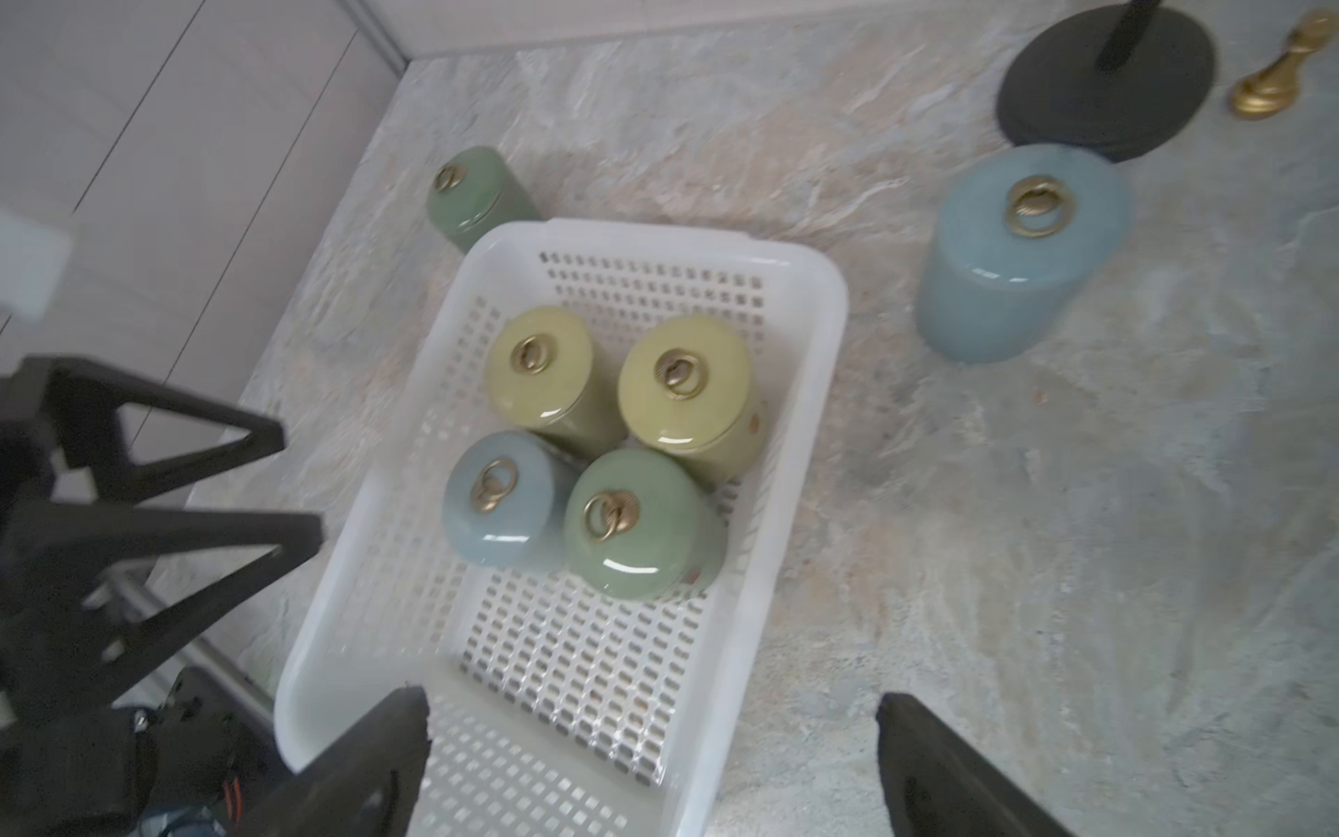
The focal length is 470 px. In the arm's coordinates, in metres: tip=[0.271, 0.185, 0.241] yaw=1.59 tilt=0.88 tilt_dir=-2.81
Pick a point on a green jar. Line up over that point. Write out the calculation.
Green jar: at (551, 379)
Spot straight below the gripper: (753, 664)
Error right in the picture ≈ -0.119 m
Error up in the picture ≈ 0.152 m
Picture right, in the arm's axes = (cos(yaw), sin(yaw)) = (cos(1.59), sin(1.59)) = (-0.019, 1.000)
Picture up, in the arm's axes = (-sin(yaw), cos(yaw)) = (-1.000, -0.019)
Move = error right × picture right + error up × picture up = -0.119 × (-0.019, 1.000) + 0.152 × (-1.000, -0.019) = (-0.150, -0.122) m
Target = tip + move = (0.271, 0.185) + (-0.150, -0.122) = (0.121, 0.063) m
Length of the move = √((-0.150)² + (-0.122)²) = 0.193 m
Lined up already (within 0.02 m)? 0.193 ≥ 0.02, so no
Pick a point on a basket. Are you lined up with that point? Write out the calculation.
Basket: at (583, 690)
Spot straight below the gripper: (753, 664)
Error right in the picture ≈ -0.139 m
Error up in the picture ≈ -0.025 m
Picture right, in the arm's axes = (cos(yaw), sin(yaw)) = (cos(1.59), sin(1.59)) = (-0.019, 1.000)
Picture up, in the arm's axes = (-sin(yaw), cos(yaw)) = (-1.000, -0.019)
Move = error right × picture right + error up × picture up = -0.139 × (-0.019, 1.000) + (-0.025) × (-1.000, -0.019) = (0.028, -0.139) m
Target = tip + move = (0.271, 0.185) + (0.028, -0.139) = (0.299, 0.046) m
Length of the move = √(0.028² + (-0.139)²) = 0.142 m
Lined up (within 0.02 m)? 0.142 ≥ 0.02, so no
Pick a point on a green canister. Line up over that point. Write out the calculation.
Green canister: at (644, 530)
Spot straight below the gripper: (753, 664)
Error right in the picture ≈ -0.055 m
Error up in the picture ≈ 0.059 m
Picture right, in the arm's axes = (cos(yaw), sin(yaw)) = (cos(1.59), sin(1.59)) = (-0.019, 1.000)
Picture up, in the arm's axes = (-sin(yaw), cos(yaw)) = (-1.000, -0.019)
Move = error right × picture right + error up × picture up = -0.055 × (-0.019, 1.000) + 0.059 × (-1.000, -0.019) = (-0.058, -0.056) m
Target = tip + move = (0.271, 0.185) + (-0.058, -0.056) = (0.213, 0.129) m
Length of the move = √((-0.058)² + (-0.056)²) = 0.081 m
Lined up already (within 0.02 m)? 0.081 ≥ 0.02, so no
